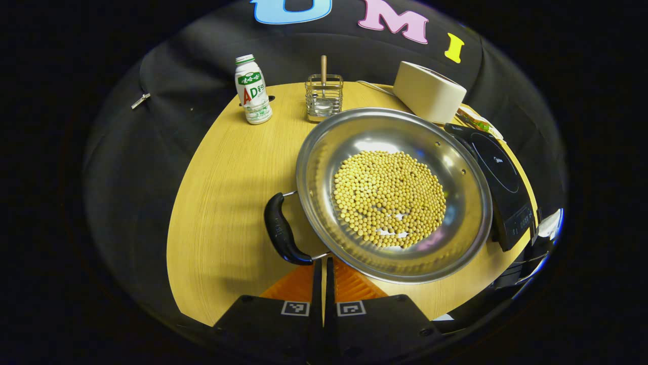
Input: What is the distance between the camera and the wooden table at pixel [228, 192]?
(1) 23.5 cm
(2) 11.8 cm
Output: 1
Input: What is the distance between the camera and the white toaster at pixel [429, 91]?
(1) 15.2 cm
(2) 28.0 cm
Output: 2
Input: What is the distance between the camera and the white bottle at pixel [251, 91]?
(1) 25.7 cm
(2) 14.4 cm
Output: 1
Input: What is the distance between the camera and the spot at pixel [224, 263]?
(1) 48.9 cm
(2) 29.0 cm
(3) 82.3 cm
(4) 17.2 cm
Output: 4
